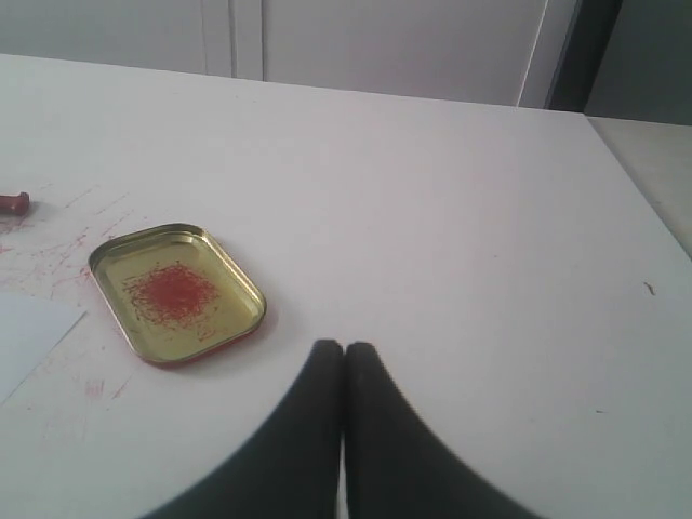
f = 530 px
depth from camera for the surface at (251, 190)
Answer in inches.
The surface at (251, 190) sits about 20in away.

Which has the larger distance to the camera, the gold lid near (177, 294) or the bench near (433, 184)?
That's the bench.

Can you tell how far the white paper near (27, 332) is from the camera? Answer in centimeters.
Maybe 34cm.

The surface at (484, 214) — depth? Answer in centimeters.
It's roughly 49cm from the lens.

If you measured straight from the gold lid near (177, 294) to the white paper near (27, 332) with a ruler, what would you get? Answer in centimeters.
Roughly 9cm.

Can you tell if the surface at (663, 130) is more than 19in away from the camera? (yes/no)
yes

